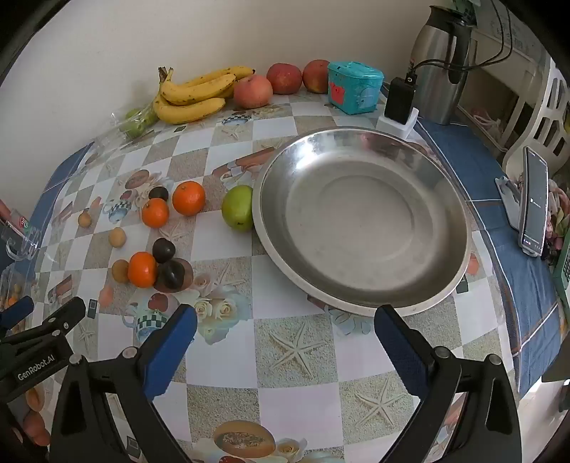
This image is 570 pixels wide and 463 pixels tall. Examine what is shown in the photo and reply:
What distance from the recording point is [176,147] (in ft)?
1.02

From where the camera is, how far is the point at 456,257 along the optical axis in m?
0.17

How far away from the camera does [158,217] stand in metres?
0.22

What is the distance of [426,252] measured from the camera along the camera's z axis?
0.642 ft

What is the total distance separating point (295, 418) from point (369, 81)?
1.453 feet

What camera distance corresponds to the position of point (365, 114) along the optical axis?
1.065 feet

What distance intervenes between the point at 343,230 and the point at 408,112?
8.51 inches

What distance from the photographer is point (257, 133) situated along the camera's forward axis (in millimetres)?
303

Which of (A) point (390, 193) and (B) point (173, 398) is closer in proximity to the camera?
(B) point (173, 398)

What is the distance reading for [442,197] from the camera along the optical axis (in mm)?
207

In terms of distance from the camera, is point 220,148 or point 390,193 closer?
point 390,193

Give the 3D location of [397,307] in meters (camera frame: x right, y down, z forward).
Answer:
(0.085, 0.047, 0.145)

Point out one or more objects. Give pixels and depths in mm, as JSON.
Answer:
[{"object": "green fruit", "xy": [238, 207], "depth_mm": 198}]

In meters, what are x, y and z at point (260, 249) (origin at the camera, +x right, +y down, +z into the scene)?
(-0.023, 0.004, 0.215)

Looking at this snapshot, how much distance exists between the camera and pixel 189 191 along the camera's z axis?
0.22 m

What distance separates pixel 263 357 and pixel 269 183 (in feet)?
0.55

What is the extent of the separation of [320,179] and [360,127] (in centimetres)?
9.7

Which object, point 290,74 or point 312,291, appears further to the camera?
point 290,74
